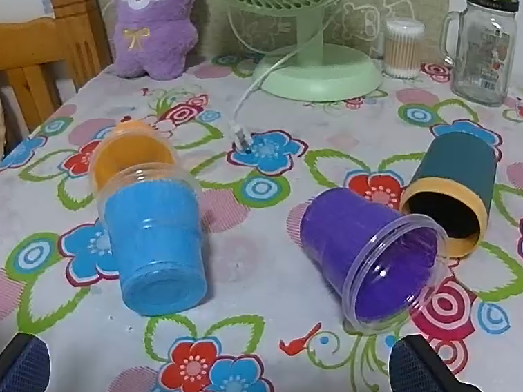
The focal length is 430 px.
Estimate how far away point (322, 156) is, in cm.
39.4
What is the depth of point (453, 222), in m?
0.289
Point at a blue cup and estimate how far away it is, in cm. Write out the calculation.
Location: (150, 203)
Opposite edges: (141, 165), (167, 313)
Size in the image = sqrt((167 - 141)**2 + (313 - 165)**2) = 150 px
Physical size ~ 10.1 cm
Distance from the camera = focal length * physical size / size in the image = 430 * 10.1 / 150 = 29.0 cm
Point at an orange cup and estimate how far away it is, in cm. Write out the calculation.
Location: (131, 143)
Opposite edges: (90, 163), (162, 137)
Size in the image = sqrt((162 - 90)**2 + (163 - 137)**2) = 77 px
Physical size ~ 6.2 cm
Distance from the camera = focal length * physical size / size in the image = 430 * 6.2 / 77 = 34.6 cm
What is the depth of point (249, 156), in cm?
40.7
